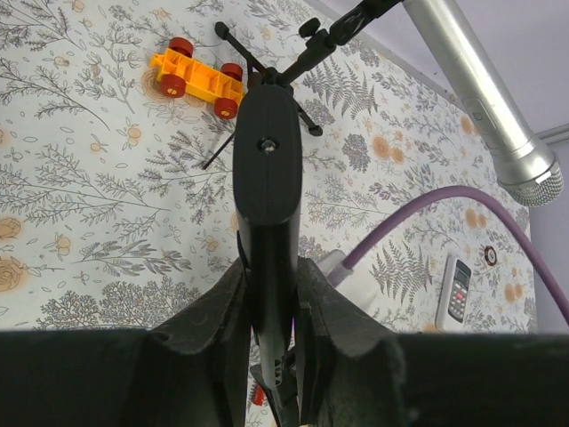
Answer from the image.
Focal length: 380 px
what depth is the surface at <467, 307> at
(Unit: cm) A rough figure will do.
68 cm.
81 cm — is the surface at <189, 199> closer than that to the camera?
Yes.
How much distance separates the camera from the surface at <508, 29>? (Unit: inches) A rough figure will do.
25 in.
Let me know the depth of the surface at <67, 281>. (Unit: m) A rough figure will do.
0.34 m.
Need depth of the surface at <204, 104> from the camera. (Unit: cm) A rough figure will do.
45 cm.
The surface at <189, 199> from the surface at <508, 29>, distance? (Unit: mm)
601 mm.
